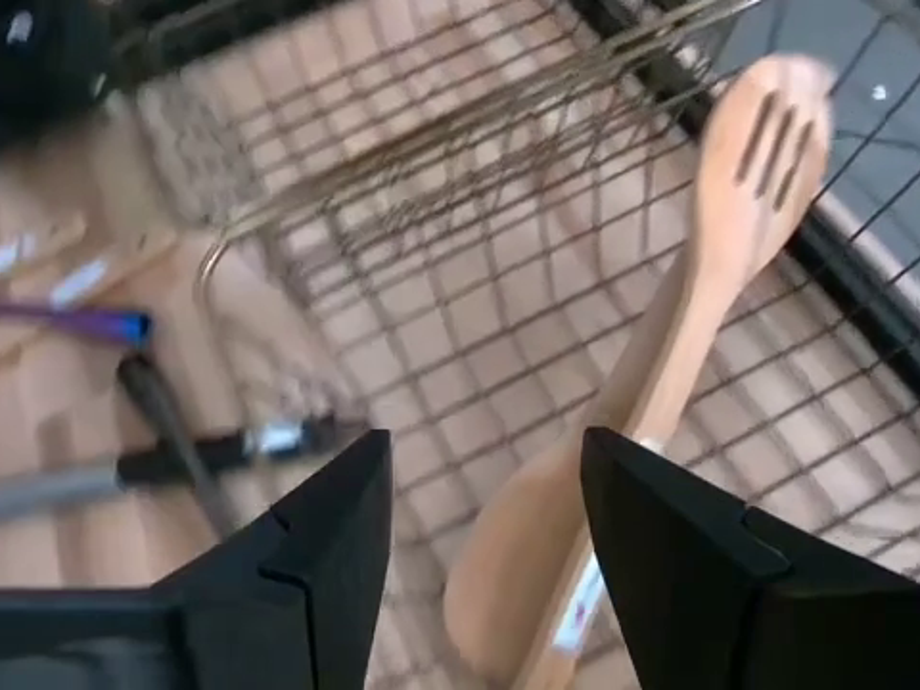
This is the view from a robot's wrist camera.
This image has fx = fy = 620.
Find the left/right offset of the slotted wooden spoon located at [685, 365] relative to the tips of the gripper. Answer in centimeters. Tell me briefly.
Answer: 9.0 centimetres right.
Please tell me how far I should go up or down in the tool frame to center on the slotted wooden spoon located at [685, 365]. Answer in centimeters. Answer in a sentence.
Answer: The gripper should go 4.0 centimetres down.
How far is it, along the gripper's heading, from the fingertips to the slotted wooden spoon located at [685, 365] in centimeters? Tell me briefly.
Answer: 13.4 centimetres forward.
